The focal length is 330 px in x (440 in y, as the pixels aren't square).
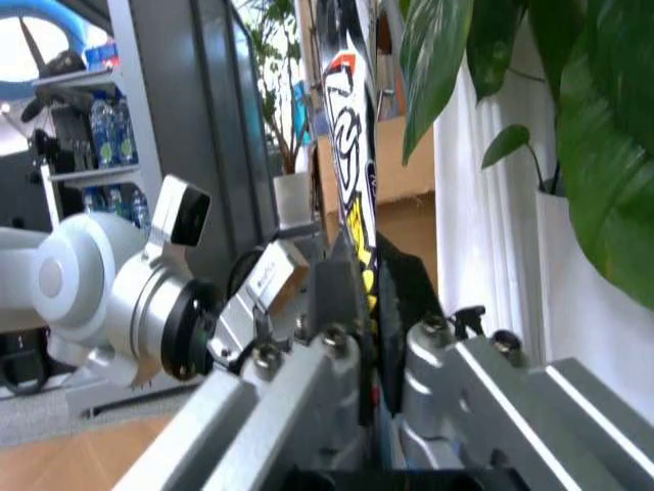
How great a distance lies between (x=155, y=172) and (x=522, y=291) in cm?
111.6

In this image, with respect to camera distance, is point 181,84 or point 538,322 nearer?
point 538,322

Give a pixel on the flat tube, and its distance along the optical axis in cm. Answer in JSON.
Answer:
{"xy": [351, 153], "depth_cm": 12.3}

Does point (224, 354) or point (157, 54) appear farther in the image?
point (157, 54)

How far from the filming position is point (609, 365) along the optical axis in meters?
0.362

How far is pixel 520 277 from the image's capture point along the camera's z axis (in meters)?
0.691

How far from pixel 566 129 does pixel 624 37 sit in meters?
0.065

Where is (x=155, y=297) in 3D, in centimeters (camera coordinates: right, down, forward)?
(-15.2, 3.4, 29.5)

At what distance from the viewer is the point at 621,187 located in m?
0.266

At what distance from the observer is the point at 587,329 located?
1.260 feet

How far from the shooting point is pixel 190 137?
1435 mm

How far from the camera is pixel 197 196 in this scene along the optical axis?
0.302 m

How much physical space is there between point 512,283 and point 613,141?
1.529 feet

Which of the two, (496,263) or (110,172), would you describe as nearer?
(496,263)

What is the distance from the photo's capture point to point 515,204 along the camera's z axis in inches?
25.83

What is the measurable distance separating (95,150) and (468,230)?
4.316 feet

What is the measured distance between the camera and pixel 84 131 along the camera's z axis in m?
1.225

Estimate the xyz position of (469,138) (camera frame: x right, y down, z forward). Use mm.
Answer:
(312, -176, 711)
